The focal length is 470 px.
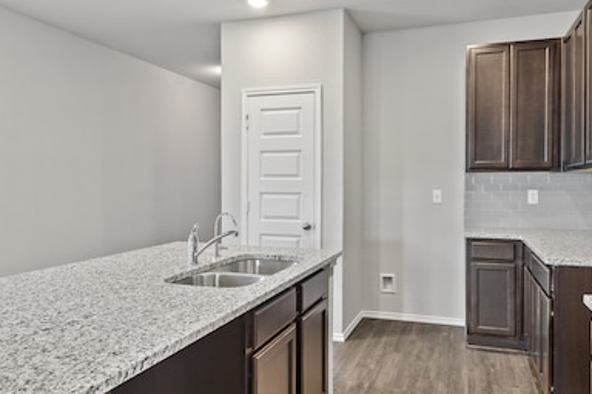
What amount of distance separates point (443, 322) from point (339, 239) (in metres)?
1.30

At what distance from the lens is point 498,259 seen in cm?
349

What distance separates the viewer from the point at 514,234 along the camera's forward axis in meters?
3.46

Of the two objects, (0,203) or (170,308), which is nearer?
(170,308)

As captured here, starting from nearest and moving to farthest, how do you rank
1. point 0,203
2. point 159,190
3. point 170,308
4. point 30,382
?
point 30,382
point 170,308
point 0,203
point 159,190

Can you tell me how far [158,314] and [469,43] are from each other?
12.5ft

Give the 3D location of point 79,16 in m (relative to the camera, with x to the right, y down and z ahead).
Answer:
(-1.91, -1.61, 4.27)

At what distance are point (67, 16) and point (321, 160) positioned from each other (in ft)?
8.59

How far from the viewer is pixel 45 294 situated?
165 cm

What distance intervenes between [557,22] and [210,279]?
3.68m

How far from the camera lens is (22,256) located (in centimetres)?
427

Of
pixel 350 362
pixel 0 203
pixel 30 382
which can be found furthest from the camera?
pixel 0 203

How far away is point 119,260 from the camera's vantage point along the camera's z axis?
7.63 feet

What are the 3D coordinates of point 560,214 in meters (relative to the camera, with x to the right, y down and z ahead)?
(2.27, 0.15, 3.87)

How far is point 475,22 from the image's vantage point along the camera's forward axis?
415 centimetres

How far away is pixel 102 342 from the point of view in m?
1.16

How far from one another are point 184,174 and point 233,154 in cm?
255

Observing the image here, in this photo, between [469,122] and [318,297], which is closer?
[318,297]

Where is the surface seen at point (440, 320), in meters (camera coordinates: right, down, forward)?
(1.34, 1.15, 4.26)

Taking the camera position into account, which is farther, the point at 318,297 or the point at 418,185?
the point at 418,185

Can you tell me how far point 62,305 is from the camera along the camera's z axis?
4.92ft

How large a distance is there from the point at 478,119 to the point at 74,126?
3868mm

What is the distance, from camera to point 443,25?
4.24 metres
